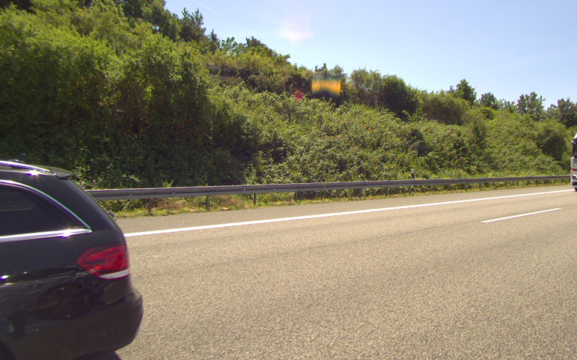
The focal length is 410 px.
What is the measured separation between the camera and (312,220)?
10.8m

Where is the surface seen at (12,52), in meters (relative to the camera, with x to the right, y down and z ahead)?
(-9.43, -4.20, 14.11)

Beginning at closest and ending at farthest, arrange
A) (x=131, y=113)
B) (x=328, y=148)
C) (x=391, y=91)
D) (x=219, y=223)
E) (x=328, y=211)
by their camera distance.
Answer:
(x=219, y=223) → (x=328, y=211) → (x=131, y=113) → (x=328, y=148) → (x=391, y=91)

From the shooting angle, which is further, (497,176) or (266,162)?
(497,176)

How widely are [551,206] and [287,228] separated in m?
10.5

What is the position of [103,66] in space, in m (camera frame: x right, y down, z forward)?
(-7.83, -4.66, 17.39)

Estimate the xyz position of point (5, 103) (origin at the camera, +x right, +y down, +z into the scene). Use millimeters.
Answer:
(-10116, -2642, 14829)

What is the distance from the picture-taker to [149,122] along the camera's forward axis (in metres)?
17.7

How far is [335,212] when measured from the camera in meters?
13.1

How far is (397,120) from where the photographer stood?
34.4 meters

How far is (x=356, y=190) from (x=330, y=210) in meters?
8.46

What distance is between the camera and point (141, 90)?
58.4 feet

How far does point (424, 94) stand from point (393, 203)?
2976 centimetres

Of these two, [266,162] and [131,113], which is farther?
[266,162]

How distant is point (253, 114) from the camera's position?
20880mm

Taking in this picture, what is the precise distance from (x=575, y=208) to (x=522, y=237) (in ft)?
25.3

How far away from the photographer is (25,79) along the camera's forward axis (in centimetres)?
1464

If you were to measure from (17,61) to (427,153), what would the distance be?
24644mm

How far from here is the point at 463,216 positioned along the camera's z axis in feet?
38.8

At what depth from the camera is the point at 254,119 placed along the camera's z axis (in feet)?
67.3

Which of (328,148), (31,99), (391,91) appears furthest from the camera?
(391,91)

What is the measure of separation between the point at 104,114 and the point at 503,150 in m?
35.7
